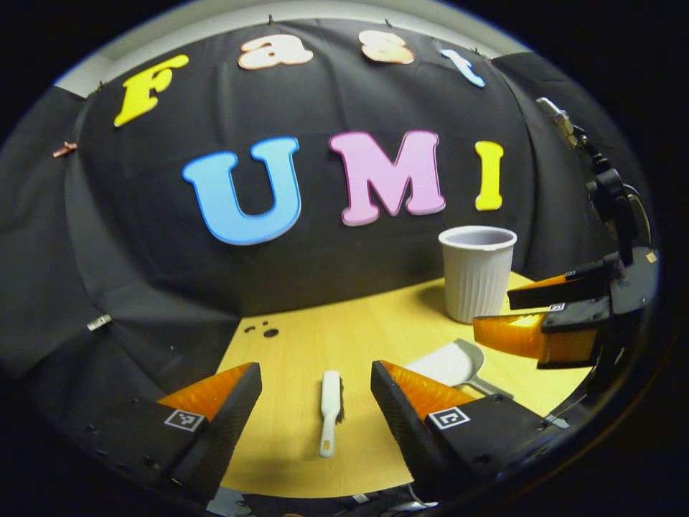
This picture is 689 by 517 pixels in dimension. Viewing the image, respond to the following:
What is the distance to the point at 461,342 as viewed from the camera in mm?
509

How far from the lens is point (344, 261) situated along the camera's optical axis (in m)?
0.716

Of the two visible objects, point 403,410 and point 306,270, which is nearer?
point 403,410

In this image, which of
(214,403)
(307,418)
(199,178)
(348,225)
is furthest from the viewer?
(348,225)

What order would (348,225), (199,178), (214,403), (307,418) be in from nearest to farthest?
(214,403) → (307,418) → (199,178) → (348,225)

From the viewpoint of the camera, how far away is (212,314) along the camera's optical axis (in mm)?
700

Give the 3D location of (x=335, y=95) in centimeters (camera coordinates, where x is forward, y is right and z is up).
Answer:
(49.2, -0.2, 51.6)

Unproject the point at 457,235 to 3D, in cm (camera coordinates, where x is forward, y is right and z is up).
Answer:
(65.4, 35.6, 8.0)

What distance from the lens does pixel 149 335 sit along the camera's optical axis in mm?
523

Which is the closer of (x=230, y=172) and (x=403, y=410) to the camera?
(x=403, y=410)

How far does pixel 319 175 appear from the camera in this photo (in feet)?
1.902

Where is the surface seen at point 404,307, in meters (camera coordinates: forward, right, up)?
(0.760, 0.211, -0.190)

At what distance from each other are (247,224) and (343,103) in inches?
19.01

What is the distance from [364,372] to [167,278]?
26.07 inches

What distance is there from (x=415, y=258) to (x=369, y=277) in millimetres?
176

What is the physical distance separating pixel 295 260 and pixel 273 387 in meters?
0.411

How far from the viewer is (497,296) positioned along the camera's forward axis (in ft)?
1.760

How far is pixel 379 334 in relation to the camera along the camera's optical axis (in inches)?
24.84

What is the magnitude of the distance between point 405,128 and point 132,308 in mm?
1068

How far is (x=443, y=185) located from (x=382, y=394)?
72.1 cm

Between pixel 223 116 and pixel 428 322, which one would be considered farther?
pixel 428 322

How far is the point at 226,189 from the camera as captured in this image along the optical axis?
0.518 m

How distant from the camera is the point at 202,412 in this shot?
0.067 metres
